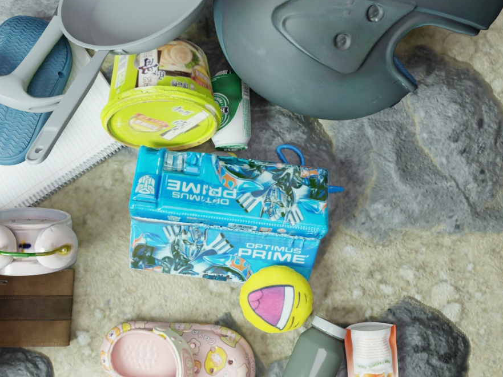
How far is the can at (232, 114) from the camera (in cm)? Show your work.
Endpoints: (231, 69), (231, 150)
True size: about 10.7 cm
Apparent size = 150 - 69 = 81 px
Focal length: about 520 px
Distance = focal length * true size / apparent size = 520 * 10.7 / 81 = 68.7 cm
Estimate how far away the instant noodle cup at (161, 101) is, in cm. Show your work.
Endpoints: (100, 114), (221, 114)
True size: about 15.1 cm
Apparent size = 221 - 100 = 121 px
Distance = focal length * true size / apparent size = 520 * 15.1 / 121 = 64.9 cm
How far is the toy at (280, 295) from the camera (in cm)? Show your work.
Endpoints: (239, 299), (312, 299)
True size: about 9.4 cm
Apparent size = 312 - 239 = 73 px
Distance = focal length * true size / apparent size = 520 * 9.4 / 73 = 67.0 cm
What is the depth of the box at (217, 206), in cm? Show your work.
Endpoints: (128, 206), (328, 227)
True size: about 25.2 cm
Apparent size = sqrt((328 - 128)^2 + (227 - 206)^2) = 201 px
Distance = focal length * true size / apparent size = 520 * 25.2 / 201 = 65.2 cm
